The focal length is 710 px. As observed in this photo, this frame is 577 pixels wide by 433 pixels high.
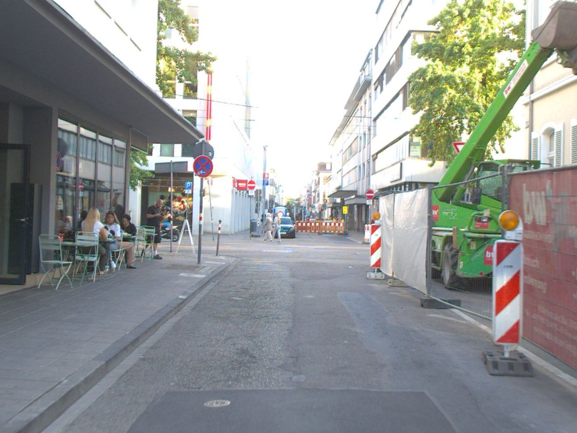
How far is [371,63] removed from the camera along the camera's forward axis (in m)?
65.8

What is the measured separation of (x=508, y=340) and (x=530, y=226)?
48.7 inches

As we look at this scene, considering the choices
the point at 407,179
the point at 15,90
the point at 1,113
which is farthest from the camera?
the point at 407,179

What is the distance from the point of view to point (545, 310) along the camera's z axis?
7.34m

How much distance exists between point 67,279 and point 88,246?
5.75 ft

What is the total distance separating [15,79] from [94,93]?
2315 millimetres

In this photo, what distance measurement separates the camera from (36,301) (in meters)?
11.0

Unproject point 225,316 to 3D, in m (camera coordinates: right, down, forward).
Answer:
(-0.94, 1.43, 10.72)

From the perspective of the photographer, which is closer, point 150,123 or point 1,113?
point 1,113

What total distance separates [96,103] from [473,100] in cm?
2772

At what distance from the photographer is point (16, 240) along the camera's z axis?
12606 millimetres

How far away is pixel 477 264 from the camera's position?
1465cm

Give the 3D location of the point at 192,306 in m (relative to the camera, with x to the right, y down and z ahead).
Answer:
(-1.61, 1.45, 12.00)

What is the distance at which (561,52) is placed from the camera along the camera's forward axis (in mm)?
13130

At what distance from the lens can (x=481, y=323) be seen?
10.3m

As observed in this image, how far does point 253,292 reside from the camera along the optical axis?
13705 millimetres

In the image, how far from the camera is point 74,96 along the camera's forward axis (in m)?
14.0

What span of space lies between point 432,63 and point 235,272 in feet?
75.3

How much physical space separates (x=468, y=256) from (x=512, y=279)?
24.6 feet

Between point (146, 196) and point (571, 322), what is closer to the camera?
point (571, 322)

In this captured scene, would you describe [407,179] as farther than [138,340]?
Yes

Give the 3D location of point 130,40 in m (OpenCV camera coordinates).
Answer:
(-4.36, -4.62, 19.52)

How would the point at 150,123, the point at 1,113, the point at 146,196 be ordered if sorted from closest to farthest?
the point at 1,113
the point at 150,123
the point at 146,196
